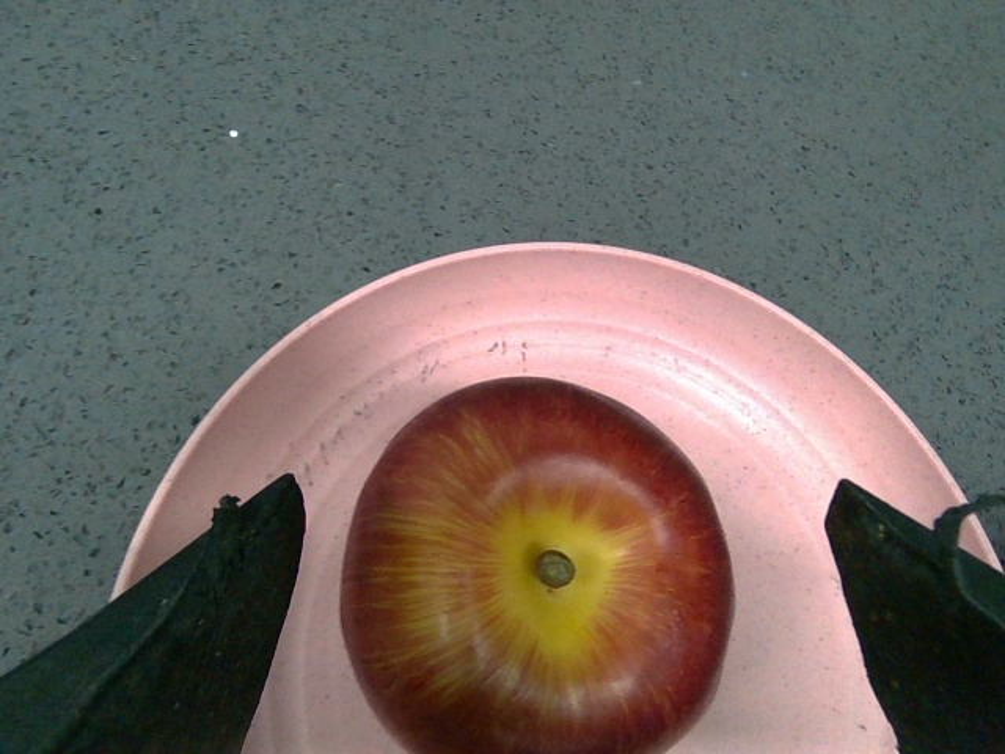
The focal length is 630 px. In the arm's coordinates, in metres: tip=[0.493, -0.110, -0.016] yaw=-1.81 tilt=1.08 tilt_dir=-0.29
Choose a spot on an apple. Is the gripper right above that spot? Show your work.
Apple: at (539, 574)
Where the gripper would land: (560, 508)
Offset right in the image ≈ -0.003 m
Offset up in the image ≈ -0.011 m
Image right, in the arm's axes = (cos(yaw), sin(yaw)) = (cos(-1.81), sin(-1.81)) = (-0.237, -0.972)
Image up, in the arm's axes = (-sin(yaw), cos(yaw)) = (0.972, -0.237)
Move = offset right * image right + offset up * image up = -0.003 * (-0.237, -0.972) + (-0.011) * (0.972, -0.237) = (-0.010, 0.006) m
Goal = tip + move = (0.493, -0.110) + (-0.010, 0.006) = (0.483, -0.104) m
Length of the move = sqrt((-0.010)^2 + 0.006^2) = 0.012 m
Lined up (within 0.02 m)? 0.012 < 0.02, so yes
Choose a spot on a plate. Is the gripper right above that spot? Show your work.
Plate: at (776, 417)
Where the gripper would land: (560, 508)
Offset right in the image ≈ 0.080 m
Offset up in the image ≈ 0.055 m
Image right, in the arm's axes = (cos(yaw), sin(yaw)) = (cos(-1.81), sin(-1.81)) = (-0.237, -0.972)
Image up, in the arm's axes = (-sin(yaw), cos(yaw)) = (0.972, -0.237)
Move = offset right * image right + offset up * image up = 0.080 * (-0.237, -0.972) + 0.055 * (0.972, -0.237) = (0.035, -0.091) m
Goal = tip + move = (0.493, -0.110) + (0.035, -0.091) = (0.528, -0.201) m
Length of the move = sqrt(0.035^2 + (-0.091)^2) = 0.097 m
Lined up (within 0.02 m)? 0.097 >= 0.02, so no
